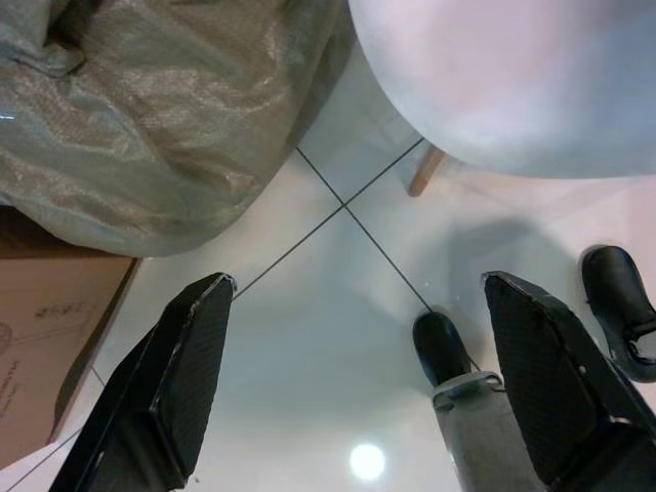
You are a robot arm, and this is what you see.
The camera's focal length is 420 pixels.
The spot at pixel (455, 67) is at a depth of 26.7 centimetres.
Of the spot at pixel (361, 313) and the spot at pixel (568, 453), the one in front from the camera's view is the spot at pixel (568, 453).
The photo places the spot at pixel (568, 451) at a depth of 7.4 centimetres.
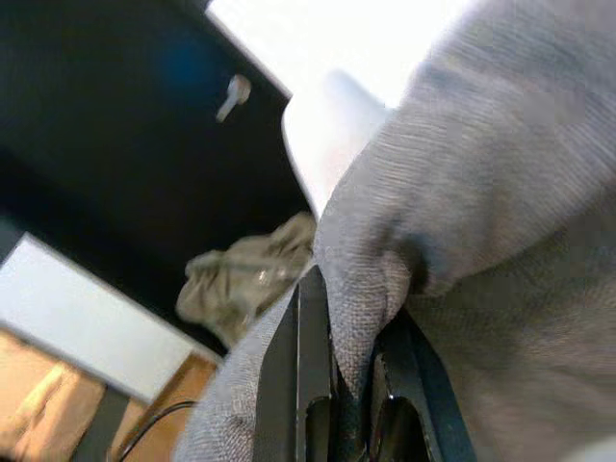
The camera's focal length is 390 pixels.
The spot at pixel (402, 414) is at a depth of 6.9 centimetres.
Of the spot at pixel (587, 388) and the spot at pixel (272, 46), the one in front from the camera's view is the spot at pixel (587, 388).
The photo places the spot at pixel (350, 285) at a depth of 7.6 centimetres.
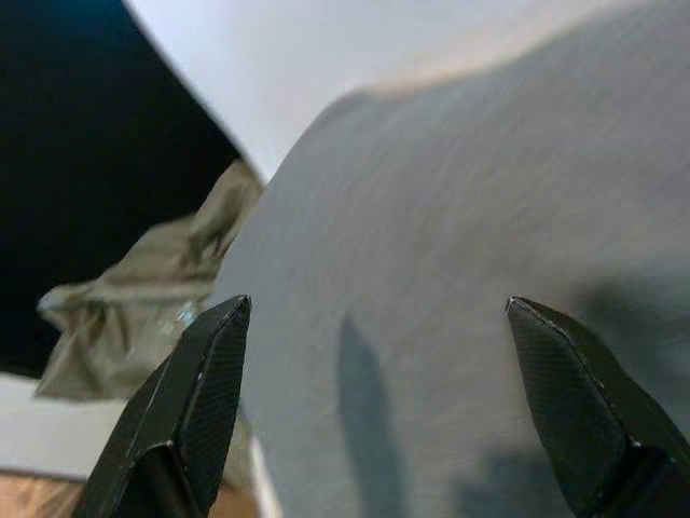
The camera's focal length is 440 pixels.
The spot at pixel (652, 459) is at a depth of 6.6 centimetres.
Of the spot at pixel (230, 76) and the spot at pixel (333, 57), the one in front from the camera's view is the spot at pixel (333, 57).
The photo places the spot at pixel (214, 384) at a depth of 8.1 centimetres.
